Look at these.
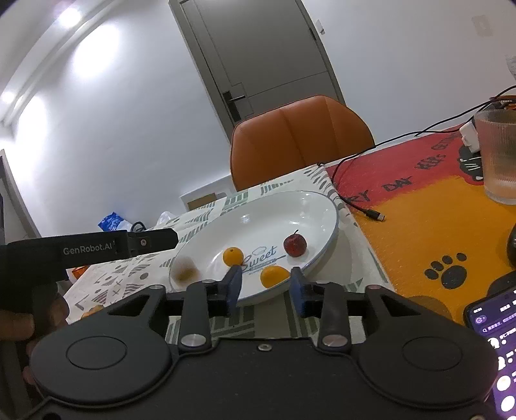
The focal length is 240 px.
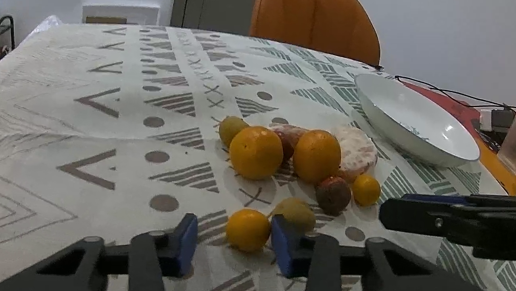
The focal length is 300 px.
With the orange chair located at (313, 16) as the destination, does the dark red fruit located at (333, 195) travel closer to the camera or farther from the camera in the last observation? farther
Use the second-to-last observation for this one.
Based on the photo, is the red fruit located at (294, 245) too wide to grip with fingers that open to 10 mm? yes
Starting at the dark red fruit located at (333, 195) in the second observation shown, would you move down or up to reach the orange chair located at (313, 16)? up
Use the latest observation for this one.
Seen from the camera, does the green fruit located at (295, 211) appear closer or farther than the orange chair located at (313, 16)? closer
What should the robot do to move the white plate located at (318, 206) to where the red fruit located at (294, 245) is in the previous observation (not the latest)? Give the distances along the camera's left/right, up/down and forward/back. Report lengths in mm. left 33 mm, down 42 mm, back 30 mm
